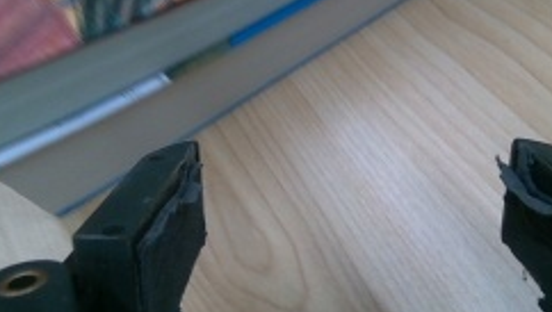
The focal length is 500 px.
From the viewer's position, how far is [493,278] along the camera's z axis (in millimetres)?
135

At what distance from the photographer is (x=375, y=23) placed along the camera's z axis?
181mm

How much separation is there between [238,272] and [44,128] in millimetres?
59

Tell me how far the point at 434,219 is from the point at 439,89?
49mm

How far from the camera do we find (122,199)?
0.07 meters

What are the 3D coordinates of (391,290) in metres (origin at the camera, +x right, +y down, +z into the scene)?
(0.031, 0.036, 0.133)

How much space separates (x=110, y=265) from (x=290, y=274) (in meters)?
0.07

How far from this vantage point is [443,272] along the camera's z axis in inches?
5.33

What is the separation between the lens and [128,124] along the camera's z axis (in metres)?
0.13

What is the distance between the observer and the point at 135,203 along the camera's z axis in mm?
74

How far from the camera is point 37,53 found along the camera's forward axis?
0.335 feet

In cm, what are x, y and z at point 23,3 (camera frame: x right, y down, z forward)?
(-5.4, -3.3, 11.0)

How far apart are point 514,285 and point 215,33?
0.348 ft

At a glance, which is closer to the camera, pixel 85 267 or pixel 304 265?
pixel 85 267

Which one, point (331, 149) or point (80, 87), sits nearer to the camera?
point (80, 87)

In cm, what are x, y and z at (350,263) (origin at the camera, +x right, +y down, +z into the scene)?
(2.1, 2.9, 13.6)

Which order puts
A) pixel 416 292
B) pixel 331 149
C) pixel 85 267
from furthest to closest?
pixel 331 149
pixel 416 292
pixel 85 267

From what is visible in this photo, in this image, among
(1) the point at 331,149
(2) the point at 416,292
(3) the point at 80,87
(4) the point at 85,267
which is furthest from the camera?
(1) the point at 331,149

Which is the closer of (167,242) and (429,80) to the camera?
(167,242)

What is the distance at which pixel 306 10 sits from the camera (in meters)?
0.14

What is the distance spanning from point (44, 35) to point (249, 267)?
75mm

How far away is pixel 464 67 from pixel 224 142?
9.0 centimetres

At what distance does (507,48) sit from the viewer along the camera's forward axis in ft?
0.58
